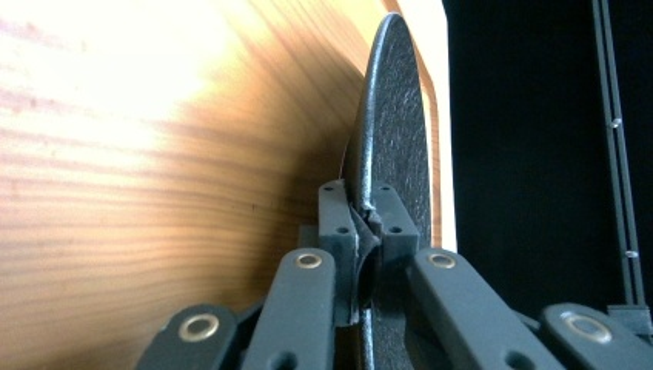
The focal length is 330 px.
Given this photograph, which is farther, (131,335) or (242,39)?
(242,39)

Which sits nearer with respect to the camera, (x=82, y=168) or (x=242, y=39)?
(x=82, y=168)

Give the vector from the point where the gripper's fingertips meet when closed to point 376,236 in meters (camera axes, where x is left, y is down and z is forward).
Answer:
(-0.002, 0.006, -0.031)

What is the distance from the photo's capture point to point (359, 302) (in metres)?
0.081

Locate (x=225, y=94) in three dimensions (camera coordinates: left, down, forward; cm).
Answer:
(3.1, -2.8, 10.5)

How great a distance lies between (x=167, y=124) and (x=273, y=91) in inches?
1.99

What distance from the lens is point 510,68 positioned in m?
0.960

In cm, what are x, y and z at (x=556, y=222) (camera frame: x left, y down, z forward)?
(-56.4, 9.3, 80.5)

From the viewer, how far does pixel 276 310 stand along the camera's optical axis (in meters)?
0.056

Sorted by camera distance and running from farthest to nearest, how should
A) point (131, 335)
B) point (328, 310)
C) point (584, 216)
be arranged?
point (584, 216)
point (131, 335)
point (328, 310)

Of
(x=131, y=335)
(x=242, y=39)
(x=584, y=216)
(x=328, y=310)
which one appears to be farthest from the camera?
(x=584, y=216)

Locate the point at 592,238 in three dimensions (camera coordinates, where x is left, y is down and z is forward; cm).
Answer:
(-62.9, 12.6, 77.7)

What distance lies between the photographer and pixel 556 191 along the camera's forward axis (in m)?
0.825

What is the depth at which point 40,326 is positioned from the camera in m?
0.061

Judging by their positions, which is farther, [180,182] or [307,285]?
[180,182]

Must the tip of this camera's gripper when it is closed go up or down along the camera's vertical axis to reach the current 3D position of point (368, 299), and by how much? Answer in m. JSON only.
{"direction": "down", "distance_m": 0.022}

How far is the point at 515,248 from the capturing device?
0.814 meters

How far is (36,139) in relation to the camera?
62mm

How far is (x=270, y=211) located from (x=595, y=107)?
3.498 feet

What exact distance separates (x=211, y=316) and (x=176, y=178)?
44 mm

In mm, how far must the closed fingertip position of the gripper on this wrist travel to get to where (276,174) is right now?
34

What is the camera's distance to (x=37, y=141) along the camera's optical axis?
62 mm

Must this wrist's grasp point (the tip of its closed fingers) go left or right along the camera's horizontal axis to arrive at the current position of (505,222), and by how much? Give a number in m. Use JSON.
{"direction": "right", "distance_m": 0.446}

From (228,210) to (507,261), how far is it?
2.862 feet

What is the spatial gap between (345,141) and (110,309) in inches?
5.35

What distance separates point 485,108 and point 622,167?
0.349m

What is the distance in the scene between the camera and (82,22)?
6.9cm
